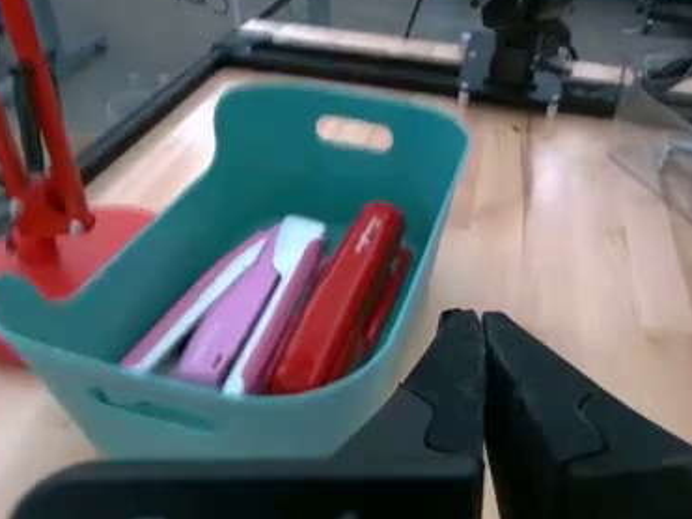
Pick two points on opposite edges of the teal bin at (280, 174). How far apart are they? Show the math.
Real span ≈ 29.1 cm
Edge pixels: (83, 429), (461, 126)
Span in the image = √((461 − 83)² + (429 − 126)²) = 484 px
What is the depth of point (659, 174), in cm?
59.5
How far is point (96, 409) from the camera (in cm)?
26.7
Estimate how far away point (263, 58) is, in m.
0.76
